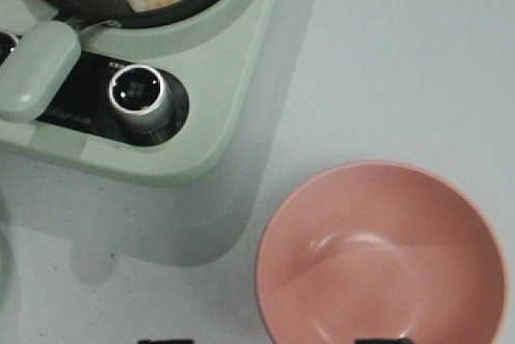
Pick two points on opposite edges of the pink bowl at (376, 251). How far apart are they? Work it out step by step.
Physical size ≈ 13.3 cm
Edges: (256, 293), (500, 254)
Apparent size = √((500 - 256)² + (293 - 254)²) = 247 px
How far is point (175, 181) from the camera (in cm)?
30.3
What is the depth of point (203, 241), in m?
0.34
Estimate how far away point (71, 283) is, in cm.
33.4
